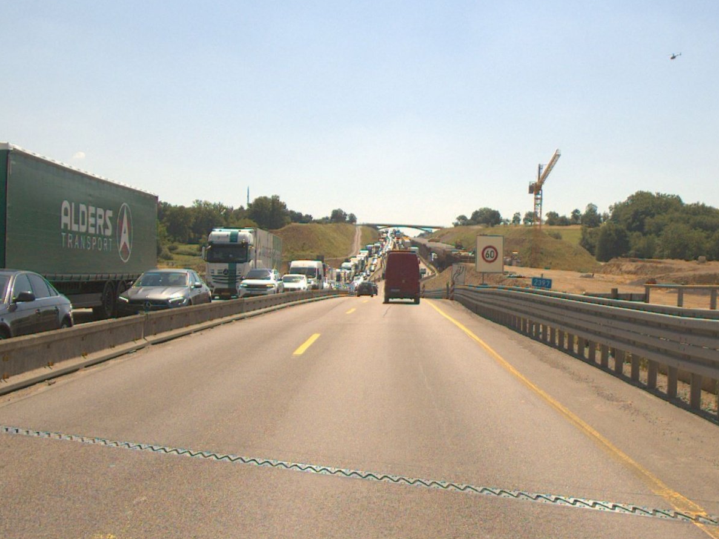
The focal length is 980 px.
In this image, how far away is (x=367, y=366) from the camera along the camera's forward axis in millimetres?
15718

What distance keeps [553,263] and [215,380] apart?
47.7 feet

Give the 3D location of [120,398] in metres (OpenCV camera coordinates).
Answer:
(-2.79, 1.44, 11.56)

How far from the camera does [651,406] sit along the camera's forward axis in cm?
1159

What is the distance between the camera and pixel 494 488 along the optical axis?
277 inches

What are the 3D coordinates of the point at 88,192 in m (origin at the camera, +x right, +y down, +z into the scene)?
(-7.30, -1.99, 26.79)

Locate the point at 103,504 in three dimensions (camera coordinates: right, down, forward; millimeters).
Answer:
(-1625, 1427, 6310)

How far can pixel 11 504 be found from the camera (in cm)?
634

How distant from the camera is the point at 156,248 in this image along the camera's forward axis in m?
34.5

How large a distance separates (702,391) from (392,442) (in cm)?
644

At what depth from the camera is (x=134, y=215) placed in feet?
104

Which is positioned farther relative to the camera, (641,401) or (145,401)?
(641,401)

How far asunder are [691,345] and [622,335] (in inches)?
148

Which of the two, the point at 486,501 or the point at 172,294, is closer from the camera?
the point at 486,501

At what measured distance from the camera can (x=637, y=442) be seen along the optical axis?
898 cm

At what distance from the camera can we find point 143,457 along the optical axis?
25.9 ft

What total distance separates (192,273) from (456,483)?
20.9 m

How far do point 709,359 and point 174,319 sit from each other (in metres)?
12.3

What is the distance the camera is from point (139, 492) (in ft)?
22.0

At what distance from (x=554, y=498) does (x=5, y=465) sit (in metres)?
4.20

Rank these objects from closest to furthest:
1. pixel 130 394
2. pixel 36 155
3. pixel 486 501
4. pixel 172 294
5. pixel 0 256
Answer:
pixel 486 501 → pixel 130 394 → pixel 0 256 → pixel 36 155 → pixel 172 294

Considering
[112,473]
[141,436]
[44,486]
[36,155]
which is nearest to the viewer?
[44,486]

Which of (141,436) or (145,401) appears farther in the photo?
(145,401)
